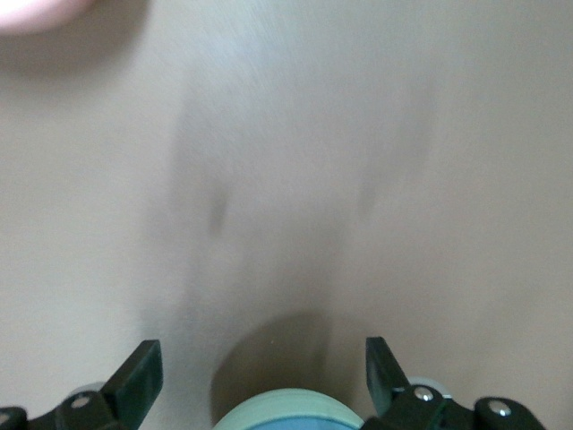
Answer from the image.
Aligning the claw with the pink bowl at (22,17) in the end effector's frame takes 11.9 cm left and 15.5 cm up.
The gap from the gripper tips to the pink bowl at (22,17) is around 19.7 cm.
